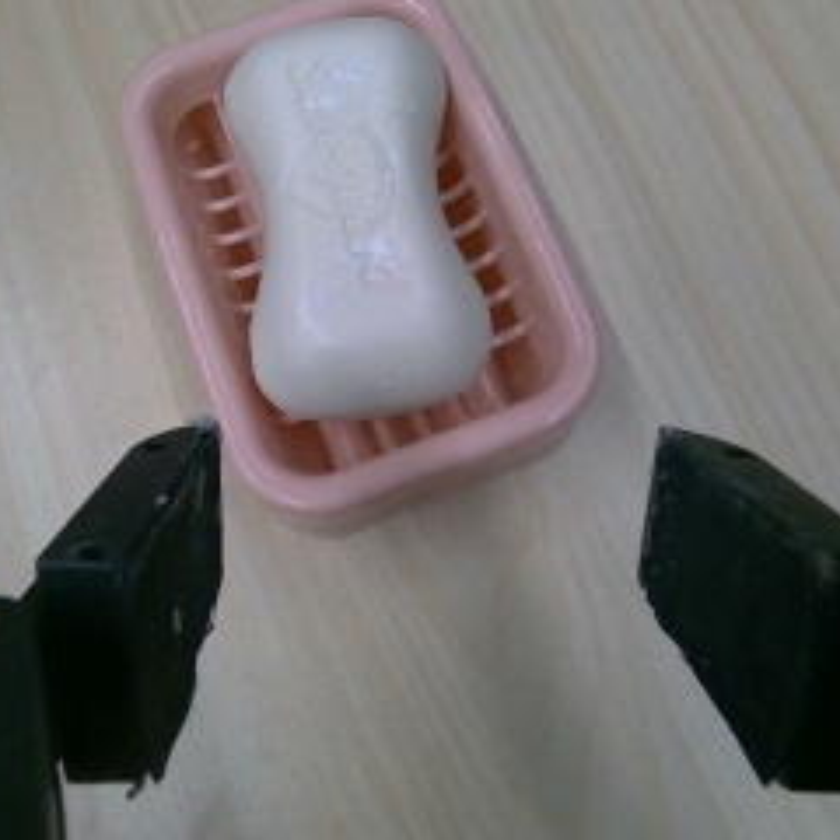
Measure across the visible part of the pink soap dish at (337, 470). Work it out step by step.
Physical size ≈ 8.4 cm
Edges: (182, 316), (538, 188)
Size in the image = √((538 - 182)² + (316 - 188)²) = 378 px
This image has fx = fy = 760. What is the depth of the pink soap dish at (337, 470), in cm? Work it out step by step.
Depth = focal length × physical size / size in the image = 760 × 8.4 / 378 = 16.9 cm
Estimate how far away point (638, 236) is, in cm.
20.2
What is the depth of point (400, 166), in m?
0.15
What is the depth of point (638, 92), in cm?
21.1
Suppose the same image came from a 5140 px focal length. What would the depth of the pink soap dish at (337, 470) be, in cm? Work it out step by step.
Depth = focal length × physical size / size in the image = 5140 × 8.4 / 378 = 114.2 cm
